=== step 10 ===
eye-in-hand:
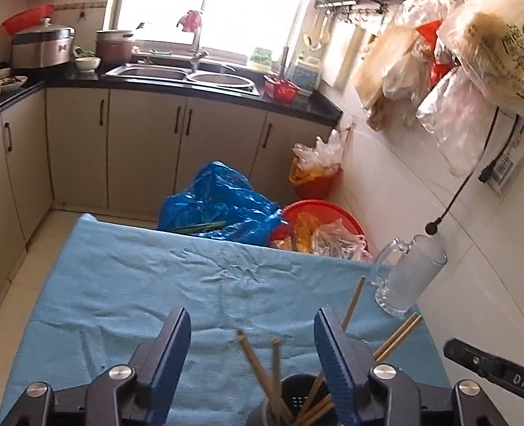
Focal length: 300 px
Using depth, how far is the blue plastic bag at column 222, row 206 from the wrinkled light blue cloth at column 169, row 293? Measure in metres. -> 0.468 meters
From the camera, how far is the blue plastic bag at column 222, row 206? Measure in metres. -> 0.878 meters
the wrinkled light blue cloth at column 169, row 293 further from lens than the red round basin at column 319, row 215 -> no
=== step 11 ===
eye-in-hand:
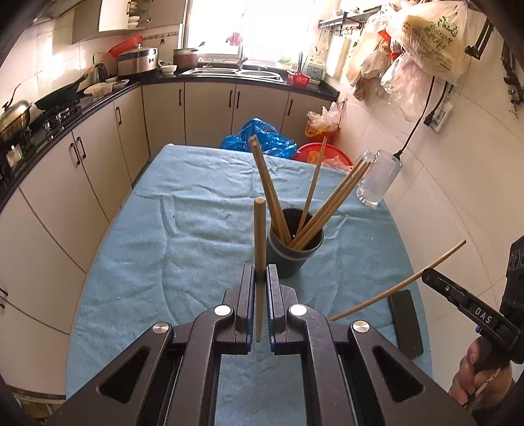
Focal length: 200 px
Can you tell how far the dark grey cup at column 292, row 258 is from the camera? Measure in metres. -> 0.282 meters
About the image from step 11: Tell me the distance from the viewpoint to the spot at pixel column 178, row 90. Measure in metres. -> 1.143 meters
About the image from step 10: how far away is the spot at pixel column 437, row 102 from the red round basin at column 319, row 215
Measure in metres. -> 0.560 meters
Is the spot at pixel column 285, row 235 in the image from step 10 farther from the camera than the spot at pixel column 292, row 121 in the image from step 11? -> no
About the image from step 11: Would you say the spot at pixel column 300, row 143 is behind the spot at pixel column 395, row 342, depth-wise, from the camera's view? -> yes
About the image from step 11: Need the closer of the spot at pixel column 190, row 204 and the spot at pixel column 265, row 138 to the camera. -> the spot at pixel column 190, row 204
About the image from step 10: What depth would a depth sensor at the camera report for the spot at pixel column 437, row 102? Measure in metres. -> 0.571 meters
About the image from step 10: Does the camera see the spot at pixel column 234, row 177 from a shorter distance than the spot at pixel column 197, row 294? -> no
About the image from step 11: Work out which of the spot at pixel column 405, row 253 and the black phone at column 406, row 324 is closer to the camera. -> the black phone at column 406, row 324
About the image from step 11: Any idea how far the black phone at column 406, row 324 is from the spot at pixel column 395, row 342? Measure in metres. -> 0.048 meters
